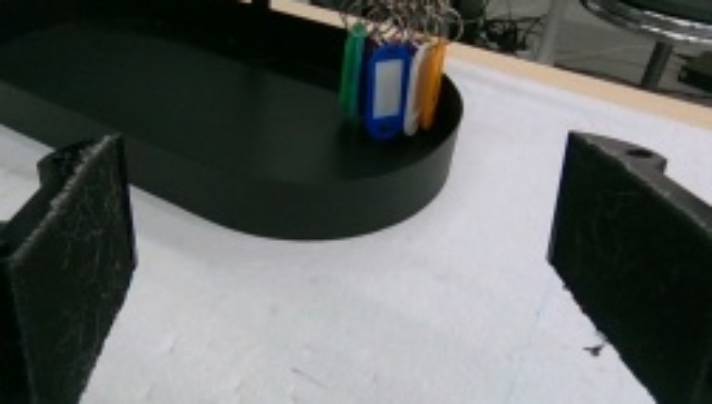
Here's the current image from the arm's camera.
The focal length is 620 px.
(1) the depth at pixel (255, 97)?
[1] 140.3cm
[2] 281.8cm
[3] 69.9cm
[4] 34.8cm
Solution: 4
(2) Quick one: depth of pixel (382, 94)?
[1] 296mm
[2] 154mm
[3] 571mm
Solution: 1
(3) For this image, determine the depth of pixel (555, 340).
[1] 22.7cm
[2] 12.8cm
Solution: 1
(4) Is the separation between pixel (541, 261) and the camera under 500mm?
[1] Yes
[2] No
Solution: 1
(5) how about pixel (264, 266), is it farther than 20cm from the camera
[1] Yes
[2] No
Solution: 1
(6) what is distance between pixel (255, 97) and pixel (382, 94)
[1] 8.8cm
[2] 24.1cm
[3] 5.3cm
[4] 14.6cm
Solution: 1
